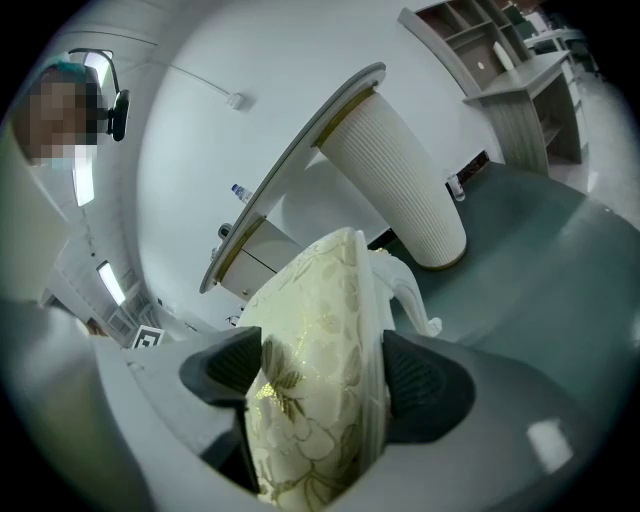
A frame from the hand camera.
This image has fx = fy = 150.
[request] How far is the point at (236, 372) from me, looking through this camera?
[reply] 6 cm
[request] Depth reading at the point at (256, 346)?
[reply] 8 cm
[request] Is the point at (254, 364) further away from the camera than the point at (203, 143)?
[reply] No
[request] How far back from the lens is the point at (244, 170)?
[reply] 68 cm
